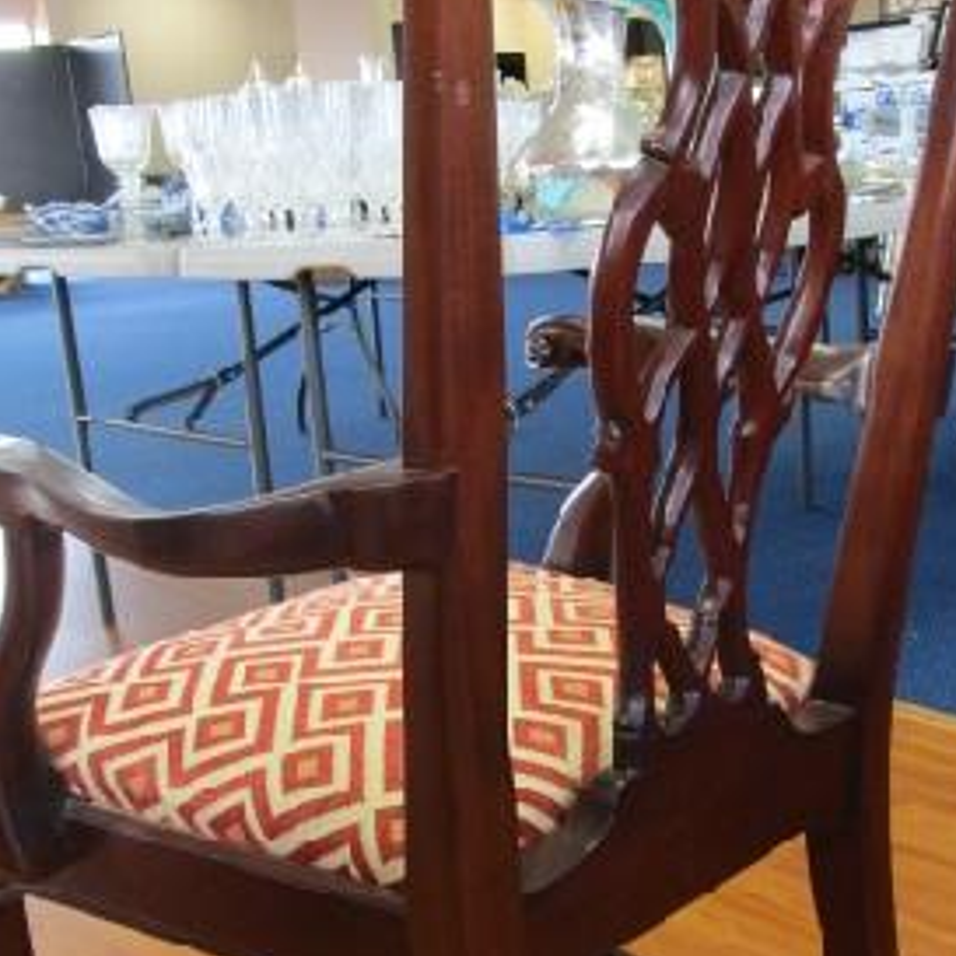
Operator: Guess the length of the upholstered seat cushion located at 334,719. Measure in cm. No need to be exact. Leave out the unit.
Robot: 47
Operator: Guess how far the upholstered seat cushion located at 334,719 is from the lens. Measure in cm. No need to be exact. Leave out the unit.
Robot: 124
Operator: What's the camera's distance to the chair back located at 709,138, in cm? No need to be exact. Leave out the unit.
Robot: 109
